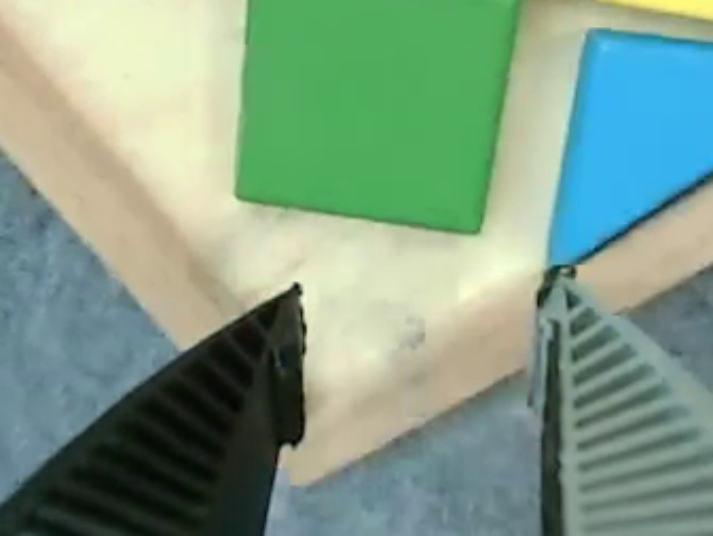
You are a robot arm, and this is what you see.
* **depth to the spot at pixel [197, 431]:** 10cm
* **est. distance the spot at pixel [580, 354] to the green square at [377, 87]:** 4cm
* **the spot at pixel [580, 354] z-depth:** 11cm
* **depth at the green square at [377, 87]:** 13cm
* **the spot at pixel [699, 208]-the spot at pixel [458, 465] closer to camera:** the spot at pixel [699, 208]
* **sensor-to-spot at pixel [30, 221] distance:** 15cm
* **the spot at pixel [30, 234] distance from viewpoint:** 15cm
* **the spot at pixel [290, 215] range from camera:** 14cm
